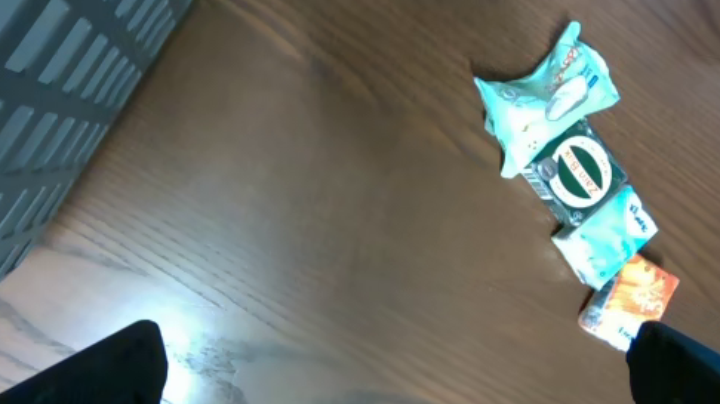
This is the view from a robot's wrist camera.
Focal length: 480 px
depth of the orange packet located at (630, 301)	369 millimeters
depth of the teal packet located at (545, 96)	345 millimeters
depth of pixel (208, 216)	343 millimeters
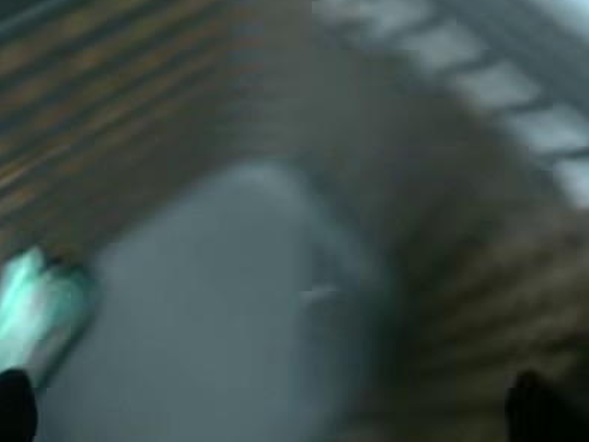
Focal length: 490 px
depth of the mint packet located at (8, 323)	339 millimeters
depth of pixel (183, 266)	423 millimeters
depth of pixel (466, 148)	291 millimeters
